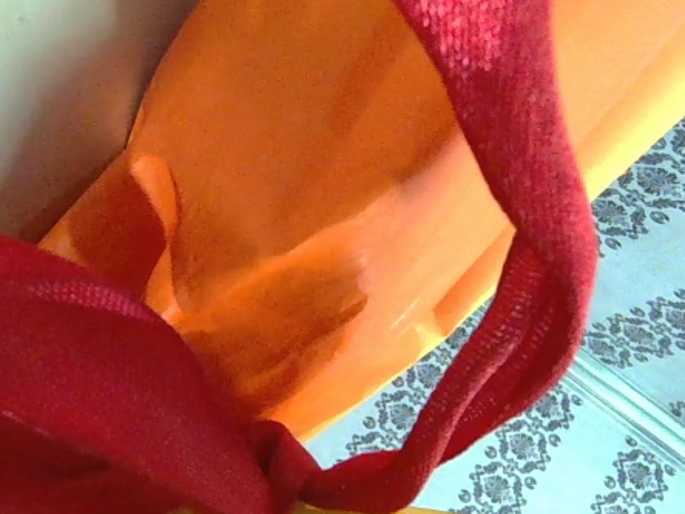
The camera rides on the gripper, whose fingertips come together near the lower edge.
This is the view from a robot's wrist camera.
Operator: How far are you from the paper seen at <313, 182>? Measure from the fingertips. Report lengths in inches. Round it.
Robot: Approximately 2 inches.
